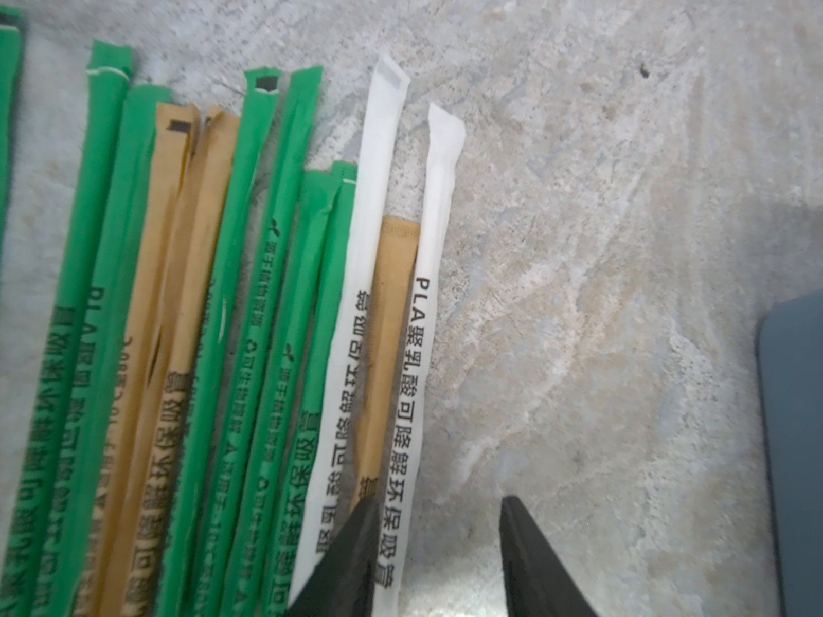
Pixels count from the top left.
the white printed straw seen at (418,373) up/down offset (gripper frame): up 1.8 centimeters
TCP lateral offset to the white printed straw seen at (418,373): left 0.8 centimeters
